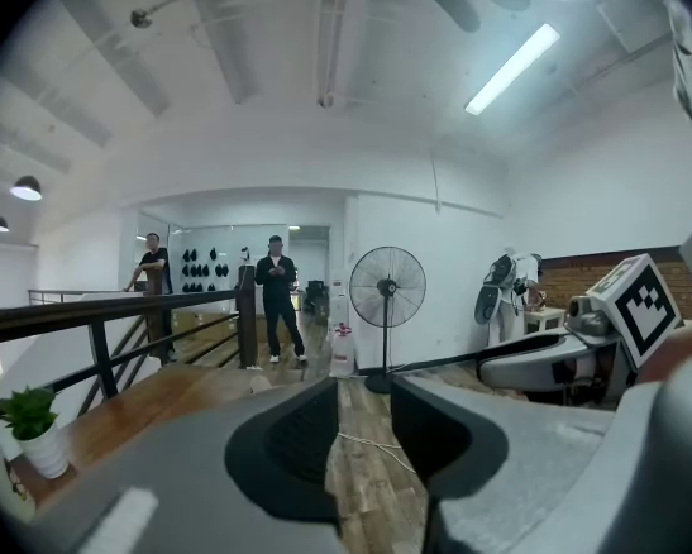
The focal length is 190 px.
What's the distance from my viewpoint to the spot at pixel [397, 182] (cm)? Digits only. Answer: 210.3
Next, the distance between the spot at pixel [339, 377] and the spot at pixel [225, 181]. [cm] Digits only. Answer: 256.6
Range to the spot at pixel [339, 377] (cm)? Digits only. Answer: 200.9
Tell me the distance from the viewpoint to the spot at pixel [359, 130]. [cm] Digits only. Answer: 206.7
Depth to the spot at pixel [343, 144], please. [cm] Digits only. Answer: 204.3
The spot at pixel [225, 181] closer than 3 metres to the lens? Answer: yep
